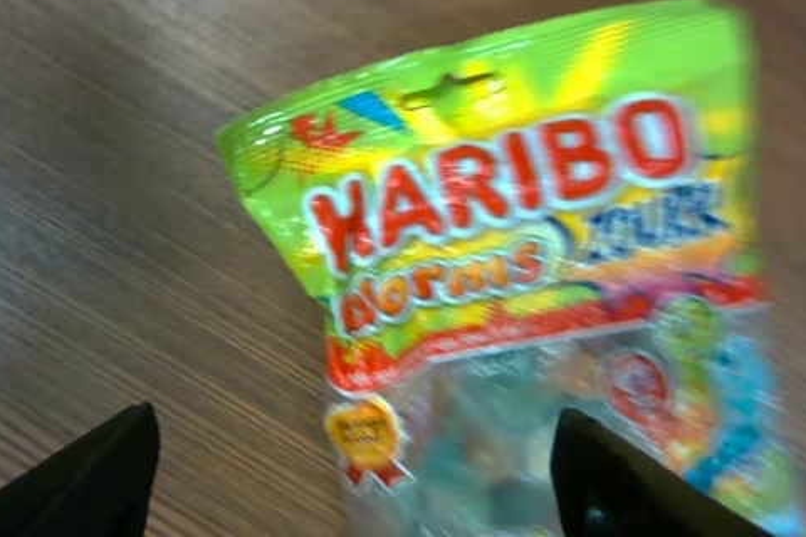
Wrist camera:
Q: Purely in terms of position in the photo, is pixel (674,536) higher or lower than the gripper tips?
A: lower
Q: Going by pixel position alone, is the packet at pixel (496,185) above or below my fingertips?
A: above
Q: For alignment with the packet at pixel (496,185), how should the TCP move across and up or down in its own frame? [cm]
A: right by 3.8 and up by 2.2
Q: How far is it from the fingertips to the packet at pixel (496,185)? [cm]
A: 8.1
